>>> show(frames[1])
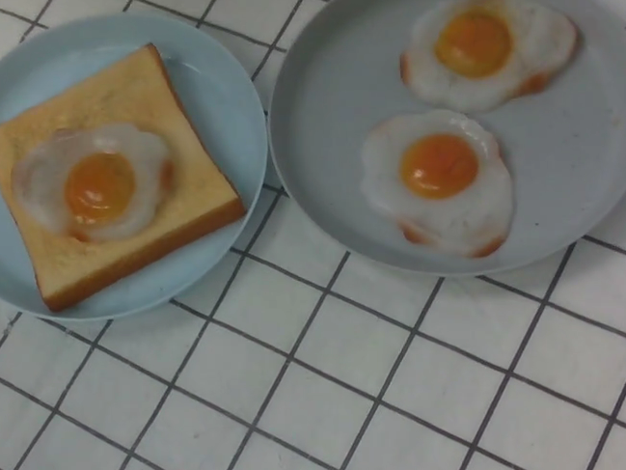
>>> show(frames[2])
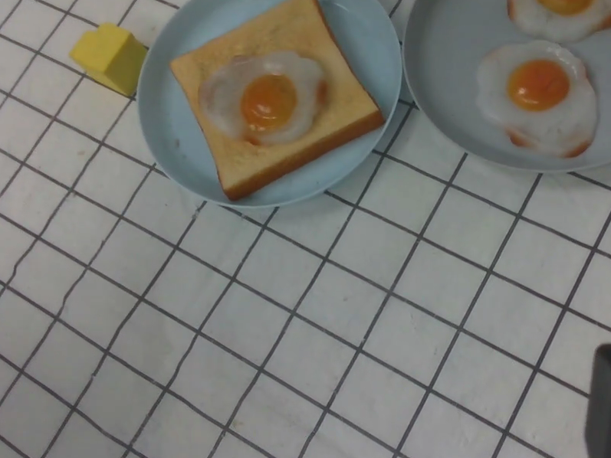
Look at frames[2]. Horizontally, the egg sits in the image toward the right.
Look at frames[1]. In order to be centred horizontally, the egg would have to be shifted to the left.
